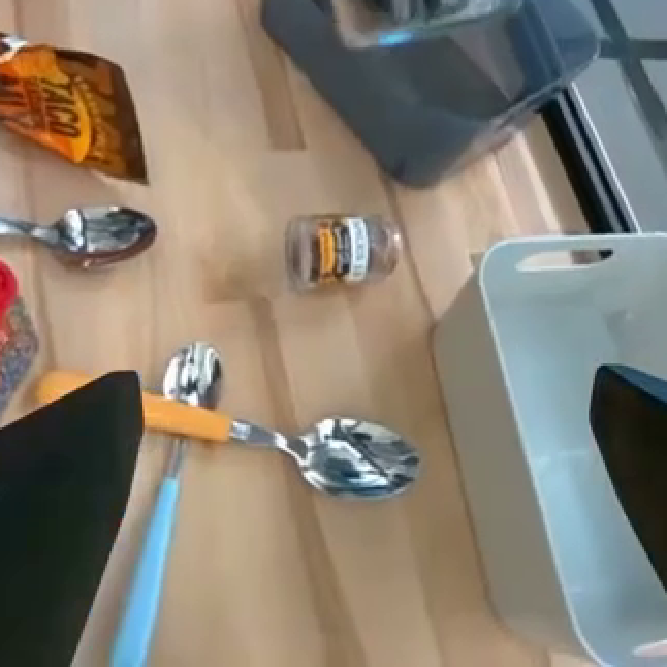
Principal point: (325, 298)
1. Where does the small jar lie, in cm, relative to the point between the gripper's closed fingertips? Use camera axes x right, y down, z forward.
(0.0, -4.0, 24.9)
